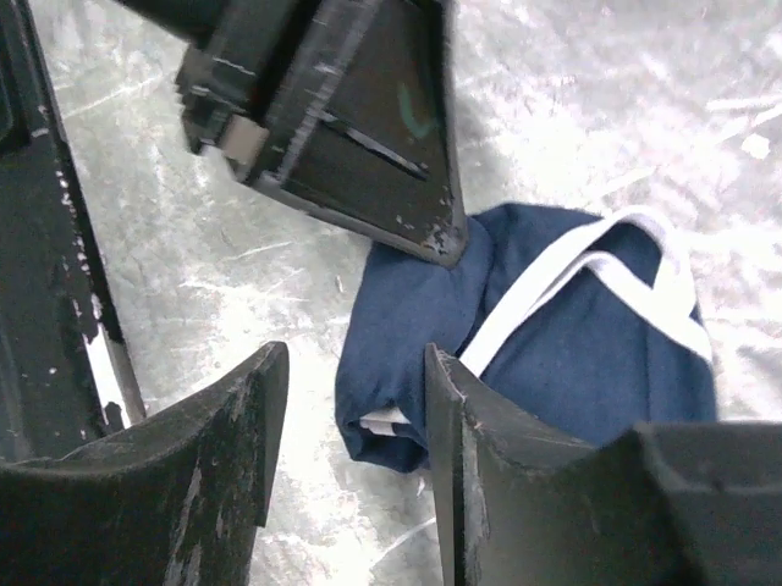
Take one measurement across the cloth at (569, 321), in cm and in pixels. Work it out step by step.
True span ≈ 12.3 cm
Opposite edges: (343, 354), (697, 304)
Apparent span = √((697 − 343)² + (354 − 304)²) = 358 px
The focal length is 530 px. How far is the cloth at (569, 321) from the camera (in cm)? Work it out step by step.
Depth = focal length × true span ÷ apparent span = 530 × 12.3 ÷ 358 = 18.2 cm
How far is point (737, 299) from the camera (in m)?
0.184
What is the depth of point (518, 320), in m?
0.177
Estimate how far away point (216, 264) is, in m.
0.219
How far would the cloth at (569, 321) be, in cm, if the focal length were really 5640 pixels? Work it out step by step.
Depth = focal length × true span ÷ apparent span = 5640 × 12.3 ÷ 358 = 193.8 cm
